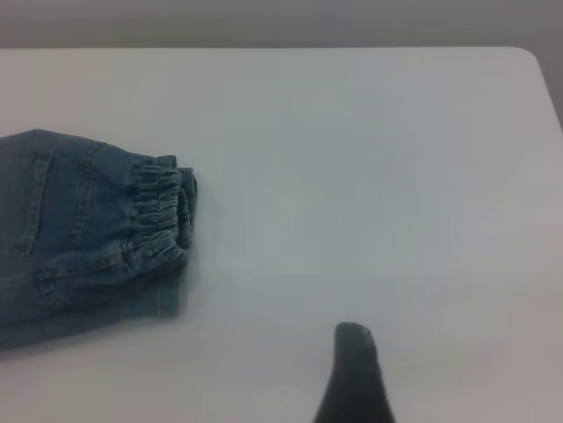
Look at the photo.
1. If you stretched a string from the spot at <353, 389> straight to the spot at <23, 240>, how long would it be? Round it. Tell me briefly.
Roughly 0.38 metres.
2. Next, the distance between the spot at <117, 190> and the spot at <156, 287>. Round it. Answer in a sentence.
I'd say 0.09 metres.
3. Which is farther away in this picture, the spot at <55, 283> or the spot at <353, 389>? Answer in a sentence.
I think the spot at <55, 283>.
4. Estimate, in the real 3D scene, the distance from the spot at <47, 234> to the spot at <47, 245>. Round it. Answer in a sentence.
It's about 0.01 metres.
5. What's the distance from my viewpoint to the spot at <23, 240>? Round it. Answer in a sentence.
It's roughly 0.42 metres from the lens.
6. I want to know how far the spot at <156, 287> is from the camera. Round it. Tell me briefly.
Somewhere near 0.42 metres.
